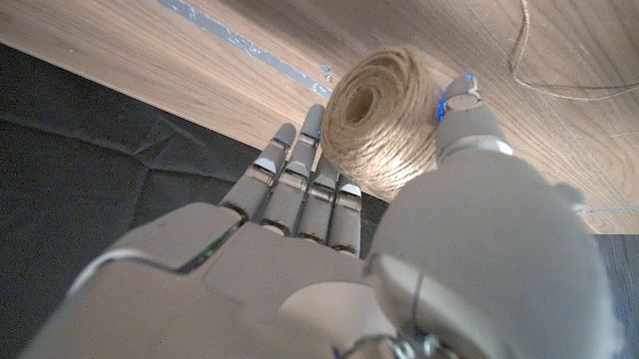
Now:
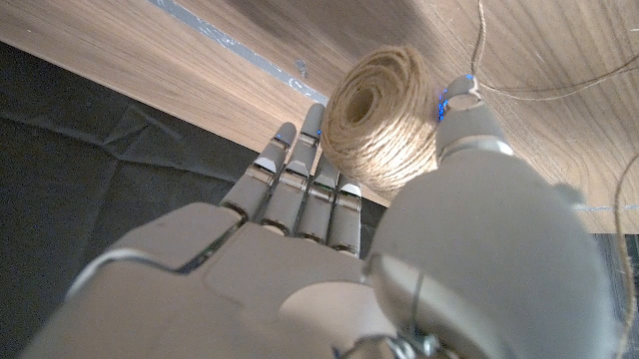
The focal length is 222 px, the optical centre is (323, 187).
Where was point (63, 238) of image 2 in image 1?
[100, 244]
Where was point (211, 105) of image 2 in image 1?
[235, 113]
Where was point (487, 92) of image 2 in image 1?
[522, 88]
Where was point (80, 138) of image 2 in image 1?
[114, 148]
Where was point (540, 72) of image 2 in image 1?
[583, 64]
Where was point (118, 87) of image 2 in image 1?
[148, 99]
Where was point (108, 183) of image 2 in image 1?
[139, 191]
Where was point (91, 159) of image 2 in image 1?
[124, 168]
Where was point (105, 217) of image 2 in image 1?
[137, 223]
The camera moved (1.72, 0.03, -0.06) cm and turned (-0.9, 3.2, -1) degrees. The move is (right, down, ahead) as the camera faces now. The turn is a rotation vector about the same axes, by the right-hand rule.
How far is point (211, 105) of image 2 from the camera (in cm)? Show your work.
In image 1: (235, 113)
Lens distortion: small
With the camera's turn undone = (235, 113) rotated by (0.9, -3.2, 1) degrees = (221, 106)
Disparity in x = 221 - 211 = 10 px
Pixels from centre = 221 - 323 = -102 px
Depth = (focal length * move right - pixels from centre * move ahead) / disparity = (222 * 1.72 - (-102) * (-0.06)) / 10 = (381.84 - 6.12) / 10 = 375.72 / 10 = 37.6 cm
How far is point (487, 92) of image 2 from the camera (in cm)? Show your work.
In image 1: (522, 88)
Lens distortion: small, but non-square pixels can throw off triangulation
Estimated depth: about 24.2 cm
